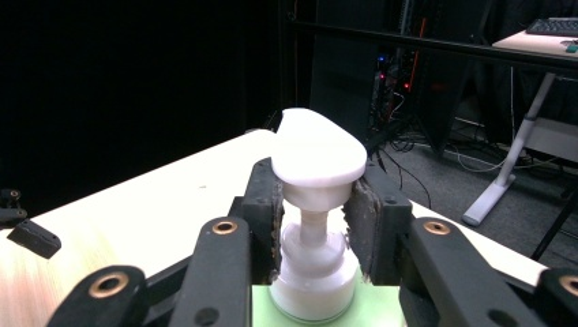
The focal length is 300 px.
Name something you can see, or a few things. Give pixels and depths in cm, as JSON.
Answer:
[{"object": "white collar", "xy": [314, 256], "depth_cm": 8.6}]

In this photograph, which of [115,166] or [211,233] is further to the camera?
[115,166]

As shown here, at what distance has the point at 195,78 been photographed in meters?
1.299

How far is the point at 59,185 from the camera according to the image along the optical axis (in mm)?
1066

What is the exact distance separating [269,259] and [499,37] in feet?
6.568

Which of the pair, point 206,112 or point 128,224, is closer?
point 128,224

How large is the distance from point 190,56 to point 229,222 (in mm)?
1320

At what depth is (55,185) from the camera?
1.056 m

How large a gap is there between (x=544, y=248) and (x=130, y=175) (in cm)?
159.6

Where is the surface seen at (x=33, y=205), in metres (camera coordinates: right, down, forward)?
(-0.892, 0.147, 1.028)

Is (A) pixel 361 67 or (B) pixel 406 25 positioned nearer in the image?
(A) pixel 361 67

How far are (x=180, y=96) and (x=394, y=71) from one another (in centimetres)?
129.5

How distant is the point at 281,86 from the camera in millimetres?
1498

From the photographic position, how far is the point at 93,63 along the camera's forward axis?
999 mm

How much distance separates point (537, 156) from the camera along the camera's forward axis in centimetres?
161.1

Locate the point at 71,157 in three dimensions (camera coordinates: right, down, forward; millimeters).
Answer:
(-782, -21, 1060)

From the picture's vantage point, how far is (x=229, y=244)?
0.208ft

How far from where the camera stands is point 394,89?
6.201ft
